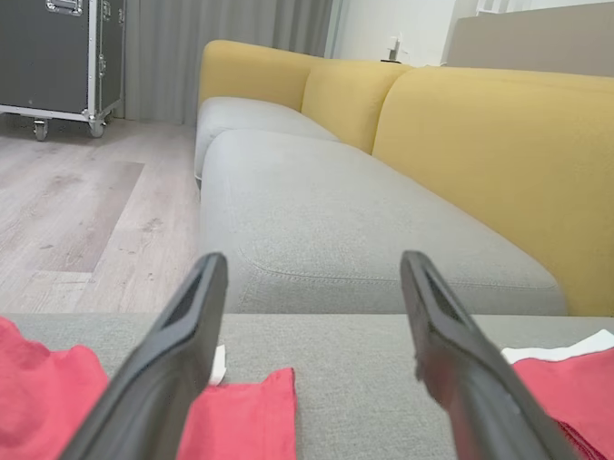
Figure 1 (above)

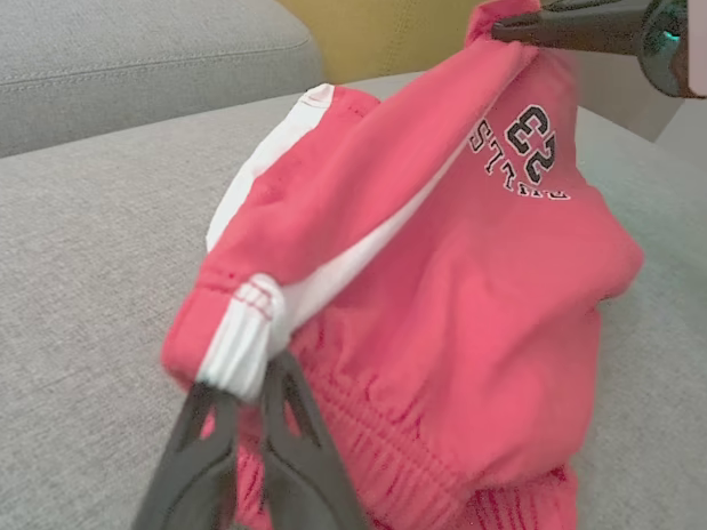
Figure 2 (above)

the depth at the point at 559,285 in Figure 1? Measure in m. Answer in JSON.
{"value_m": 0.75}
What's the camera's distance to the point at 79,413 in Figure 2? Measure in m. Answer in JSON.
{"value_m": 0.15}
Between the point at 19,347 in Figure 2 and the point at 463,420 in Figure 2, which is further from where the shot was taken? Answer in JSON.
{"value": "point at 19,347 in Figure 2"}
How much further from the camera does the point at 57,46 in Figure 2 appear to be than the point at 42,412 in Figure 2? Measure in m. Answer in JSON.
{"value_m": 0.27}
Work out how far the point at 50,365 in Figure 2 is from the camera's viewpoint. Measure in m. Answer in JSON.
{"value_m": 0.16}
